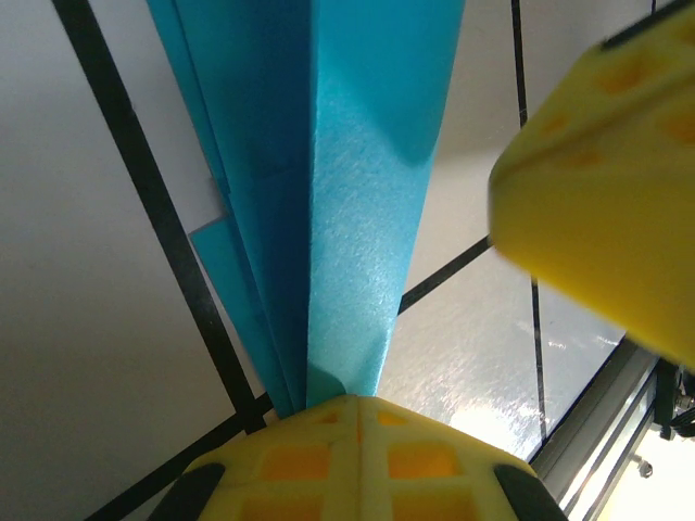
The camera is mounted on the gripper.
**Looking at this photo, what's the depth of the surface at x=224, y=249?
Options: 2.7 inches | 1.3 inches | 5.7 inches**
2.7 inches

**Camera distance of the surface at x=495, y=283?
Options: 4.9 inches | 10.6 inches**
4.9 inches

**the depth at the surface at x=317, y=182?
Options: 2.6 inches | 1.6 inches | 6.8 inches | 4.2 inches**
2.6 inches

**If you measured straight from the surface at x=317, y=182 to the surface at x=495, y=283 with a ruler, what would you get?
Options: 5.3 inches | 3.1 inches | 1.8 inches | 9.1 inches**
3.1 inches

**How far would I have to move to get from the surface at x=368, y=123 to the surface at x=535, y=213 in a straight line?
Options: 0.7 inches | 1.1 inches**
1.1 inches

